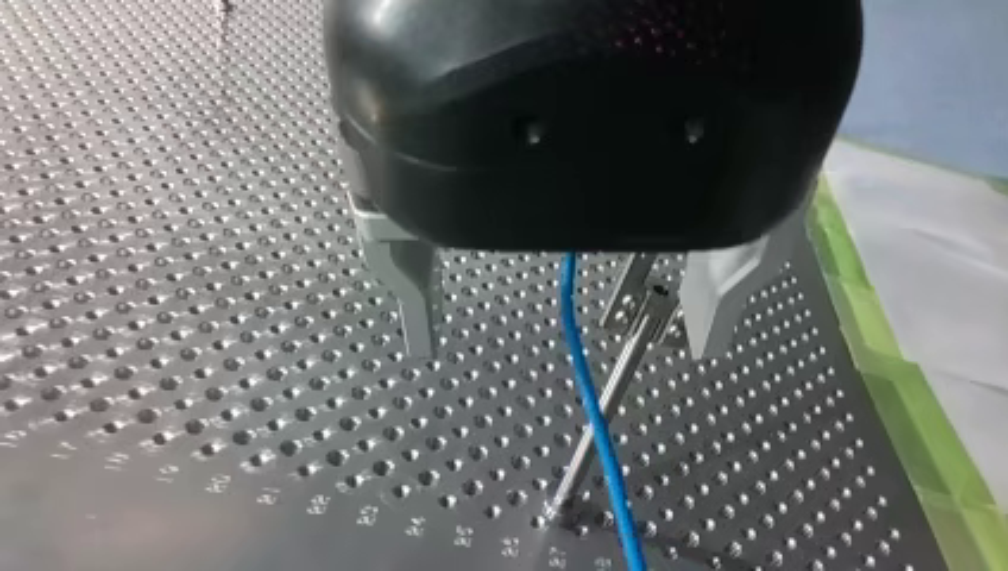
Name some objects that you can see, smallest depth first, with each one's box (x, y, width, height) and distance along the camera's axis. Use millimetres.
metal rod: [547, 305, 116, 211], 250 mm
green tape: [808, 178, 200, 393], 370 mm

